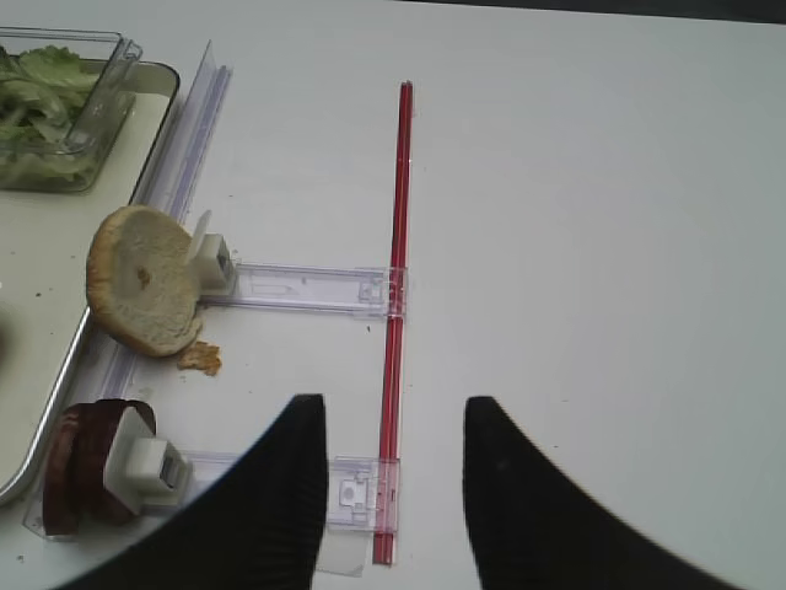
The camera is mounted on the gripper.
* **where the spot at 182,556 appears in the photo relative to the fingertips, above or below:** Below.
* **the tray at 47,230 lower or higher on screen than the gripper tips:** Higher.
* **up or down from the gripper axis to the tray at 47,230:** Down.
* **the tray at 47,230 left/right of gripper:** Left.
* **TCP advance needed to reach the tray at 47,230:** 31.0 cm.
